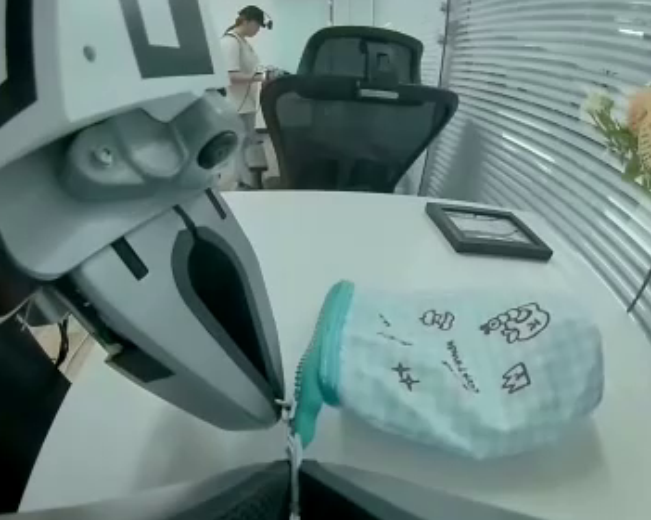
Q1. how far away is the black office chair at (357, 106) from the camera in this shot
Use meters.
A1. The black office chair at (357, 106) appears at a camera distance of 0.703 meters.

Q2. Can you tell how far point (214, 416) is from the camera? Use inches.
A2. Point (214, 416) is at a depth of 4.2 inches.

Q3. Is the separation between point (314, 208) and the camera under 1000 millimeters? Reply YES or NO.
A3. YES.

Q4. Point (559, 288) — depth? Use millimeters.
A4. Point (559, 288) is at a depth of 300 millimeters.

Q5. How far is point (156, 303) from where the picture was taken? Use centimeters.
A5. From the lens, point (156, 303) is about 9.3 centimeters away.

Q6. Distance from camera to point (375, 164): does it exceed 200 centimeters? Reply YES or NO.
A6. NO.

